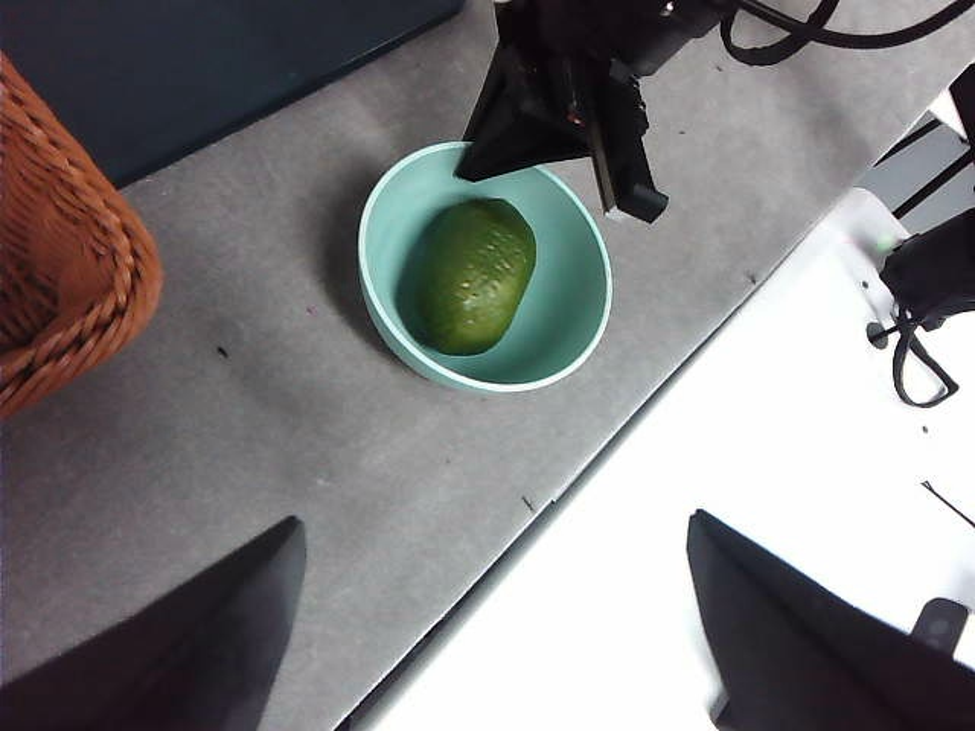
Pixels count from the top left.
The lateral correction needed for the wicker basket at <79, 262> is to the left.
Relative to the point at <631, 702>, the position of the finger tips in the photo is higher.
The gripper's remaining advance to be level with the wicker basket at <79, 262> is 5.6 in.
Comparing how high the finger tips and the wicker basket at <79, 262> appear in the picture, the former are lower.
